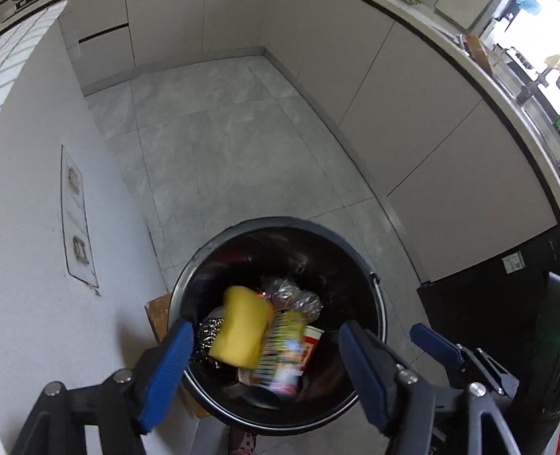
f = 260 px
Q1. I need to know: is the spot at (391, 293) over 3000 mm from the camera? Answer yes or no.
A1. no

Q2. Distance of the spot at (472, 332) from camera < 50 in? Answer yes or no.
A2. yes

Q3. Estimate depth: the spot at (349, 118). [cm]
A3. ~118.3 cm

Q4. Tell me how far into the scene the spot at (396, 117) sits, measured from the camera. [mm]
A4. ~918 mm

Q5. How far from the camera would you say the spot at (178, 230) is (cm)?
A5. ~97.0 cm

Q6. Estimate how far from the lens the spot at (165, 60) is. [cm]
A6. ~130.9 cm

